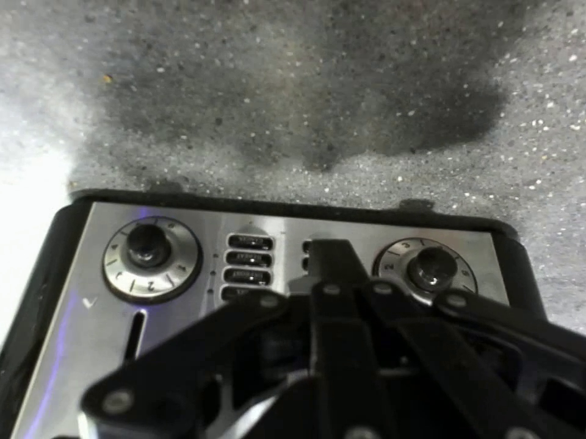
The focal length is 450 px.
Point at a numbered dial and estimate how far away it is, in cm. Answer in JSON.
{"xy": [150, 258], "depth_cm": 21.9}
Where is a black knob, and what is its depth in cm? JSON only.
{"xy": [432, 269], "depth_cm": 21.5}
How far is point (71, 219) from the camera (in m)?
0.25
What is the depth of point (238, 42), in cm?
17.6
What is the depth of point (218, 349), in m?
0.10
